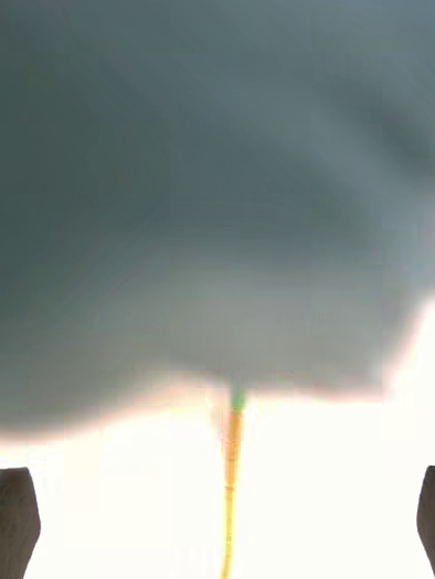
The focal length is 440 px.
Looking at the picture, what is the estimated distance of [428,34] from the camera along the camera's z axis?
0.293ft

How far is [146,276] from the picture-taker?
11.5 cm

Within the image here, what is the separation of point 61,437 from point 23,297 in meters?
0.045

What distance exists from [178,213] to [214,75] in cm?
3.4

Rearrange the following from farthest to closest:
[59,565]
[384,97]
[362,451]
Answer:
[59,565] > [362,451] > [384,97]

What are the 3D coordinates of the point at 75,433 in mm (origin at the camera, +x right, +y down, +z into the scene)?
(-43, 44, 133)

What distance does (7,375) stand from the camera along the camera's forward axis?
0.132 metres

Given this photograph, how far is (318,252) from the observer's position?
106 mm

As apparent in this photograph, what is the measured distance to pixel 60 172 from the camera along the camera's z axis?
0.111 meters

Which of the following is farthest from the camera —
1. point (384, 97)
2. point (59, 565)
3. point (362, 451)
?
point (59, 565)

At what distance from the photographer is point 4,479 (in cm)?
9.0

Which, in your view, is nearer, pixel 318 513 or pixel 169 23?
pixel 169 23

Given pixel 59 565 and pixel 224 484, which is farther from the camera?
pixel 59 565

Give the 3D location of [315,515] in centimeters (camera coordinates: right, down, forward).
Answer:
(2.8, 6.4, 12.6)

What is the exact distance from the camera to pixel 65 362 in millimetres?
127

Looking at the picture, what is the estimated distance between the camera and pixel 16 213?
0.116 metres

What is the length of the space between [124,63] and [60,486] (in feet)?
0.413

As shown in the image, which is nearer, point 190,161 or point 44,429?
point 190,161

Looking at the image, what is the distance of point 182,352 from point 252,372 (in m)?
0.019

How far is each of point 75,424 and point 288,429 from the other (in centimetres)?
6.3

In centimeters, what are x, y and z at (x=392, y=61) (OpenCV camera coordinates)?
(3.8, -5.0, 9.2)

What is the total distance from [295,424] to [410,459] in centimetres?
3.1

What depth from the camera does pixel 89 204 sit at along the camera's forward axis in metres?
0.112
